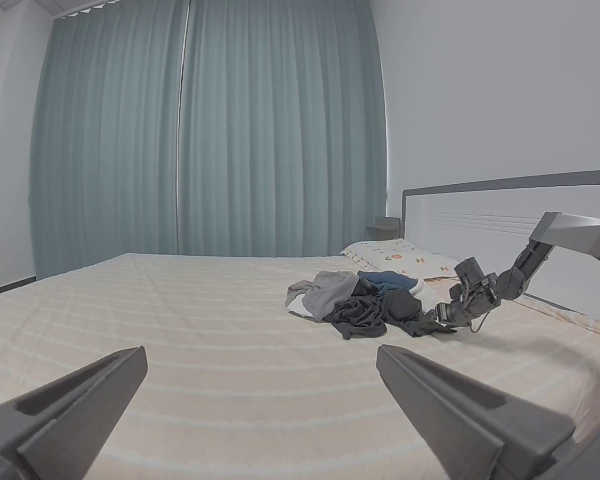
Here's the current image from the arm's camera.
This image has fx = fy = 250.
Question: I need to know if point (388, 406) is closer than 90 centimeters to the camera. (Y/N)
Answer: Y

